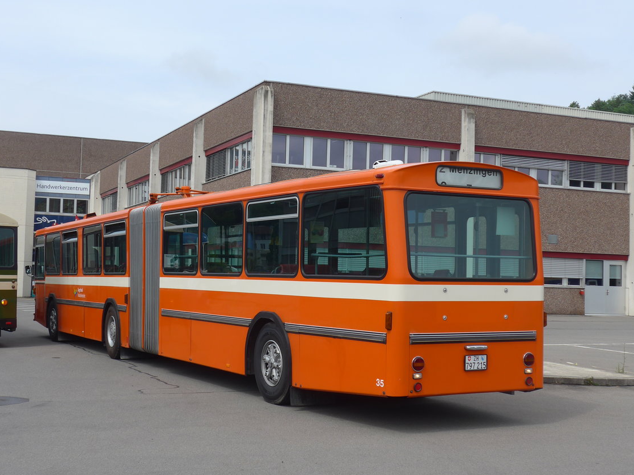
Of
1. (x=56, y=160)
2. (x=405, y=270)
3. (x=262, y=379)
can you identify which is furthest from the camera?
(x=56, y=160)

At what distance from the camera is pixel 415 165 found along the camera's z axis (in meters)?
8.60

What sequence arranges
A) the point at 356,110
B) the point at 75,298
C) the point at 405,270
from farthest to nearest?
the point at 356,110 → the point at 75,298 → the point at 405,270

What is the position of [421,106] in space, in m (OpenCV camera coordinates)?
(4.31, -5.41, 34.28)

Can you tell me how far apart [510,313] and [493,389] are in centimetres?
86

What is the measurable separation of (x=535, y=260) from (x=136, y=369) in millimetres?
7135

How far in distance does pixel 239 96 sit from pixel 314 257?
24791 millimetres

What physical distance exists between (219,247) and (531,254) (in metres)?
4.35

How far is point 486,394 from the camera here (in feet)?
37.8

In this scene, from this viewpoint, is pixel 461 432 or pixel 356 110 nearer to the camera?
pixel 461 432

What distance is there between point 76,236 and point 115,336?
11.8 ft

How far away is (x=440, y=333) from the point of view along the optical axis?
8.54 m

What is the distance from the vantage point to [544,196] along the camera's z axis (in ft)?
120

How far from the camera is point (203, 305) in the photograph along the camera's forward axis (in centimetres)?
1184

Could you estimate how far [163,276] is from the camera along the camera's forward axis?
13179mm

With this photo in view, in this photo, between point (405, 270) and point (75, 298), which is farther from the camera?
point (75, 298)

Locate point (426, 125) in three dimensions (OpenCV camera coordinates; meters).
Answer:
(4.55, -4.64, 34.35)

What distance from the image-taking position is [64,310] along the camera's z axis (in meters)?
18.6

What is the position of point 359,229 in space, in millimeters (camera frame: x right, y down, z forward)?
(453, -81, 8763)

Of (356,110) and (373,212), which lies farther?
(356,110)

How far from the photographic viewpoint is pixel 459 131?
35046 mm

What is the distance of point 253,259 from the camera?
10.6 meters

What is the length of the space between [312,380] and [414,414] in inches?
51.2
